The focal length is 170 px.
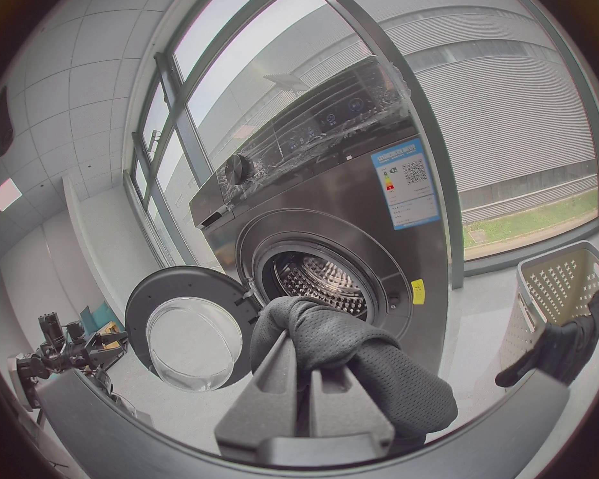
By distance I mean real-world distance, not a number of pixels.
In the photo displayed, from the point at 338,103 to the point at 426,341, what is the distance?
1.521 ft

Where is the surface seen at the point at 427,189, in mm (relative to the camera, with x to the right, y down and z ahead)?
(164, -65, 177)

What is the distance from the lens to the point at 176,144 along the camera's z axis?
1407mm

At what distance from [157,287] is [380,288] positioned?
1.800 feet

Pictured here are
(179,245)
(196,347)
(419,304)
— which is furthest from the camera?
(179,245)

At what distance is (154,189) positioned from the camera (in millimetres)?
2053

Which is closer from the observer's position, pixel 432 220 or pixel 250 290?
pixel 432 220

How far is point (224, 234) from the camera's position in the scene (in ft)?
1.41

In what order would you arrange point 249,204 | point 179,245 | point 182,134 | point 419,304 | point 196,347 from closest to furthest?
1. point 419,304
2. point 249,204
3. point 196,347
4. point 182,134
5. point 179,245

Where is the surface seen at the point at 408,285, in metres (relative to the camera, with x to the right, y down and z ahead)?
(0.183, 0.077, 0.245)

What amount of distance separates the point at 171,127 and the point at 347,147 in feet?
6.97

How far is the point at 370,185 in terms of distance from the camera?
8.33 inches

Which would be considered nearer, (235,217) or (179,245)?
(235,217)

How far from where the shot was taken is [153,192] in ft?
6.74

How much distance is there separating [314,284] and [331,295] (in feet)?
0.26

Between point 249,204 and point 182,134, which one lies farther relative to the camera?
point 182,134

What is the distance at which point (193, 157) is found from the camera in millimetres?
1182

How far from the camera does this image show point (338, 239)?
283mm

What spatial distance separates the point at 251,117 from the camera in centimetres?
90.8

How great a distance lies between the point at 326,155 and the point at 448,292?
299mm

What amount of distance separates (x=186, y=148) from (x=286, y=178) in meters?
1.46

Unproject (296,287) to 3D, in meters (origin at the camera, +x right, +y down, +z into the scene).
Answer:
(-0.010, 0.169, 0.575)

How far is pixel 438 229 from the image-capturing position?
0.19m
